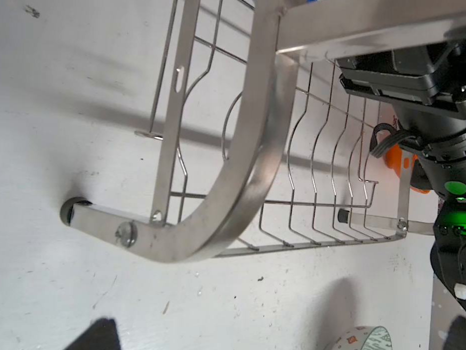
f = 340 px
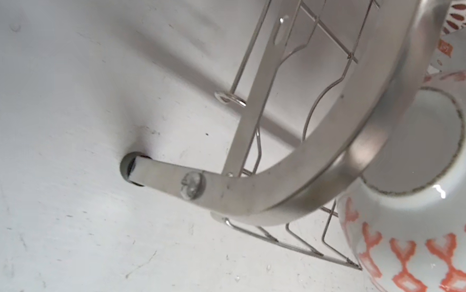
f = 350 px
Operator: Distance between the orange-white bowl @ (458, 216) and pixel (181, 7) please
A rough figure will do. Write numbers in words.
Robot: Seven inches
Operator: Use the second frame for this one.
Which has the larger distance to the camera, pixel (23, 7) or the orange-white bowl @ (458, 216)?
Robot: Pixel (23, 7)
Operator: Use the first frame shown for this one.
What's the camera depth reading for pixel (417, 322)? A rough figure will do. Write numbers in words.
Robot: Twenty-six inches
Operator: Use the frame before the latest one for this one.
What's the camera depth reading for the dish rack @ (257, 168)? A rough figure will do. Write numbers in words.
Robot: Four inches
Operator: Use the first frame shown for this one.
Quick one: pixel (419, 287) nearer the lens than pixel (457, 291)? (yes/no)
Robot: No
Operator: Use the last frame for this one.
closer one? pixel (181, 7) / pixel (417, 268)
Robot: Pixel (417, 268)
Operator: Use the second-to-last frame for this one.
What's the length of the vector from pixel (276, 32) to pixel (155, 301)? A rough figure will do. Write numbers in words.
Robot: Eight inches
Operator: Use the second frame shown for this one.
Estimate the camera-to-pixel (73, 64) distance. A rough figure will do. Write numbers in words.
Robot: Seven inches
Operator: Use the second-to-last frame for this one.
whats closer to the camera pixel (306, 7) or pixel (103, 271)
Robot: Pixel (306, 7)
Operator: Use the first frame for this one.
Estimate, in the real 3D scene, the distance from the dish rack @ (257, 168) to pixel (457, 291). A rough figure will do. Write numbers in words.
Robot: Nine inches
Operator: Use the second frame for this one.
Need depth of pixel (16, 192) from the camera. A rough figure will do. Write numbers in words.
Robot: Seven inches
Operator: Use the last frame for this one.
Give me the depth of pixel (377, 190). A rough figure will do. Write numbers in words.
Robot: Five inches
